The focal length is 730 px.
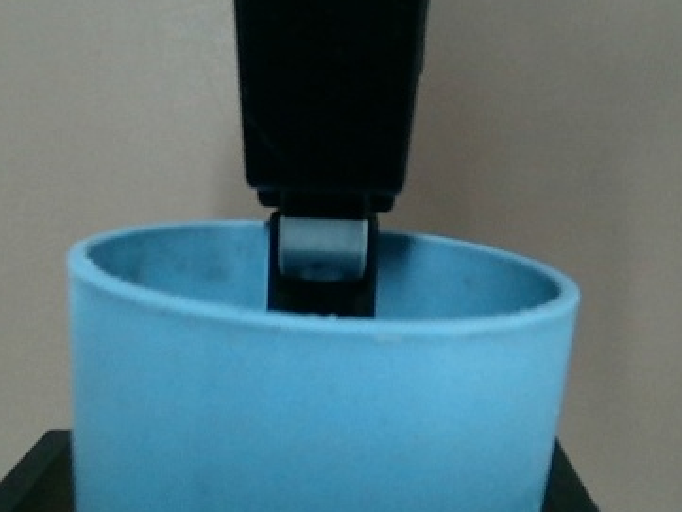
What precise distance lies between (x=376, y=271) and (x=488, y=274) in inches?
1.16

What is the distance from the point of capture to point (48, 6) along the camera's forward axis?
1.478 ft

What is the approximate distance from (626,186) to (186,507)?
42.3 centimetres

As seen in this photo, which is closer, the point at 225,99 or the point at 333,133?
the point at 333,133

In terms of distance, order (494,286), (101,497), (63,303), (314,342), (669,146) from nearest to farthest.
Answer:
(314,342)
(101,497)
(494,286)
(63,303)
(669,146)

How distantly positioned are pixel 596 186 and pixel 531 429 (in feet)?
1.25

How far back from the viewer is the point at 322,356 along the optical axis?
0.10m

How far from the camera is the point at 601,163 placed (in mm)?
471

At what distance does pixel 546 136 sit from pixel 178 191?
0.24 meters

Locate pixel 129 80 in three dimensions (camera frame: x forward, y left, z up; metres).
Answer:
(0.452, 0.133, 0.110)

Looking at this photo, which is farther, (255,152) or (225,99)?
(225,99)

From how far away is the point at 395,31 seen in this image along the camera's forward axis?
138mm

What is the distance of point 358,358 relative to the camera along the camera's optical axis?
4.14 inches

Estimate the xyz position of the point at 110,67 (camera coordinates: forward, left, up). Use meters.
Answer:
(0.452, 0.145, 0.119)

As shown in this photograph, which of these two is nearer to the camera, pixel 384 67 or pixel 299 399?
pixel 299 399

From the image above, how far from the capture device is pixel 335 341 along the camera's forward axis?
0.10 metres

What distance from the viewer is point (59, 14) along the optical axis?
45.1cm

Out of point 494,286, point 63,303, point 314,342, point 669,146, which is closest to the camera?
point 314,342

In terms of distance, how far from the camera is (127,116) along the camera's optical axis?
45.1 centimetres

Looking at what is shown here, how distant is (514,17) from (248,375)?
0.42 m

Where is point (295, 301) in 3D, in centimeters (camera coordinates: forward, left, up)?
(17.8, 1.1, -1.1)

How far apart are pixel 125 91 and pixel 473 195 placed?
22.8 cm

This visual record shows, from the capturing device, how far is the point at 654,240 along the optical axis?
18.58 inches
